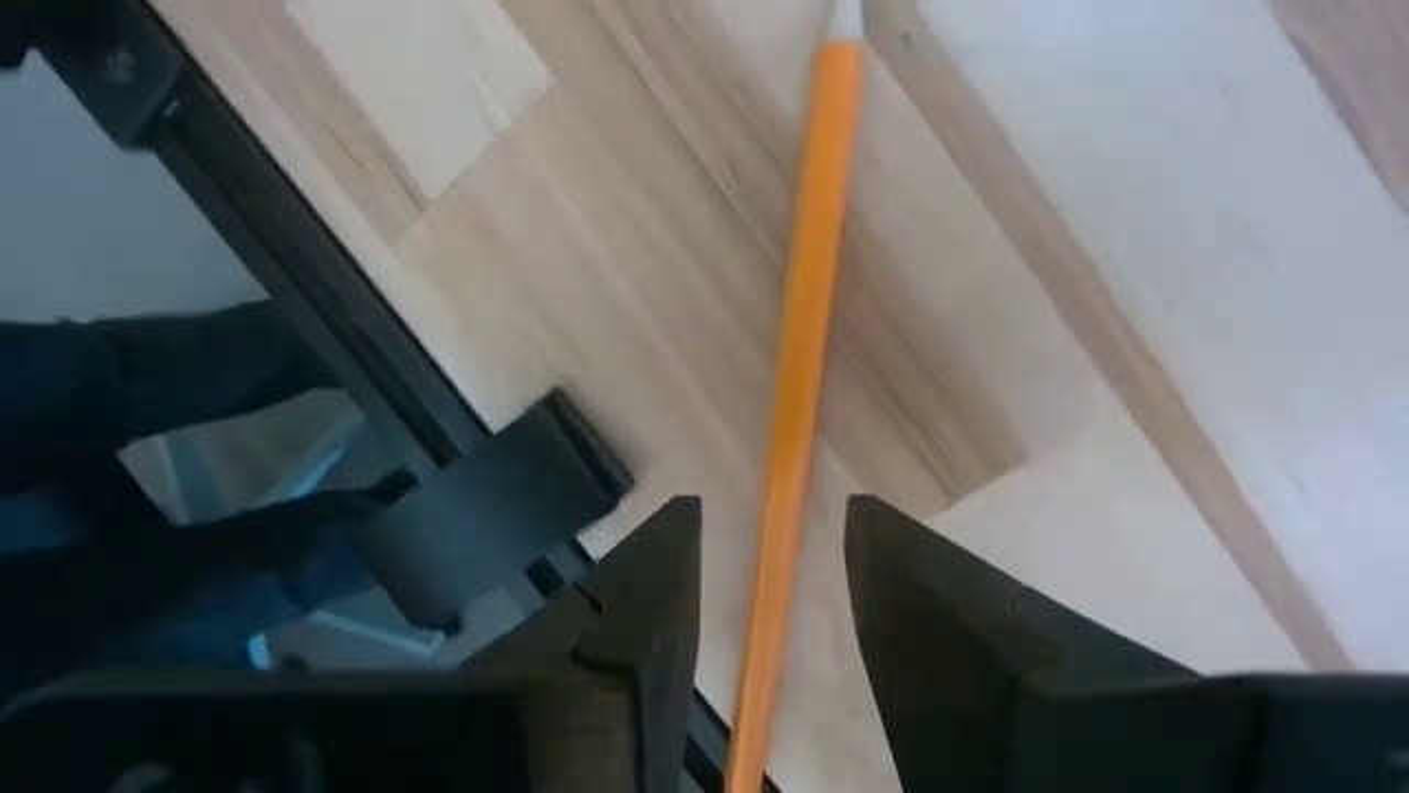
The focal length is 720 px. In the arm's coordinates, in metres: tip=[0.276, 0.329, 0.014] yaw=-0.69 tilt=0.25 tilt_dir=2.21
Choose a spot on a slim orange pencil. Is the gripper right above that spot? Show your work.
Slim orange pencil: at (795, 377)
Spot straight below the gripper: (793, 473)
Gap right in the image: about 0.000 m
Gap up in the image: about 0.018 m
Image right, in the arm's axes = (cos(yaw), sin(yaw)) = (cos(-0.69), sin(-0.69)) = (0.771, -0.637)
Image up, in the arm's axes = (-sin(yaw), cos(yaw)) = (0.637, 0.771)
Move = gap right * image right + gap up * image up = 0.000 * (0.771, -0.637) + 0.018 * (0.637, 0.771) = (0.011, 0.014) m
Target = tip + move = (0.276, 0.329) + (0.011, 0.014) = (0.287, 0.343) m
Distance to move = sqrt(0.011^2 + 0.014^2) = 0.018 m
Lined up (within 0.02 m)? 0.018 < 0.02, so yes
